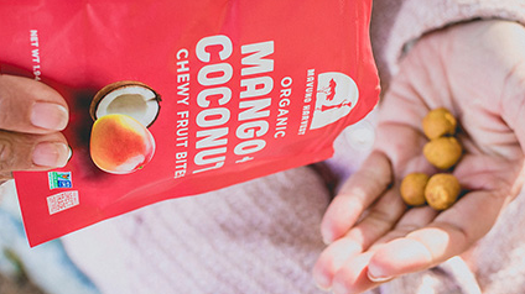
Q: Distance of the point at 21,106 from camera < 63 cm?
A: yes
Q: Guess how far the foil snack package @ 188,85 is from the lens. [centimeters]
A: 28 cm
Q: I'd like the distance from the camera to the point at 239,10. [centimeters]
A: 28 cm
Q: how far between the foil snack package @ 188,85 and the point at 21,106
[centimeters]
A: 7 cm
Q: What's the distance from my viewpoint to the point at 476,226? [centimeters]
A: 39 cm
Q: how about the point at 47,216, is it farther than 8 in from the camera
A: yes
